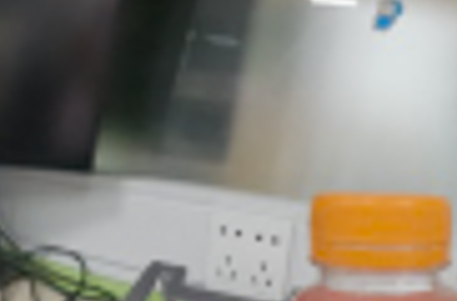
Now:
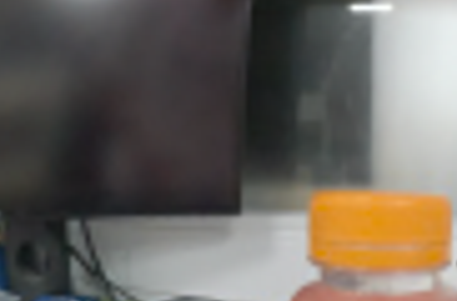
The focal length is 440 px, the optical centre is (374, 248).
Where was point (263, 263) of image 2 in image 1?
[112, 221]
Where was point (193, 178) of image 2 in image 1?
[57, 136]
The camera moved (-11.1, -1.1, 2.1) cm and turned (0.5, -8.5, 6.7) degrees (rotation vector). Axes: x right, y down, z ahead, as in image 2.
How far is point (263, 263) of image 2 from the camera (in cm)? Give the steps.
In image 1: (112, 221)
Lens distortion: too large to triangulate
Depth: about 43.6 cm
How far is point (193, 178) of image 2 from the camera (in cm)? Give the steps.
In image 1: (57, 136)
Lens distortion: too large to triangulate
Depth: about 36.5 cm
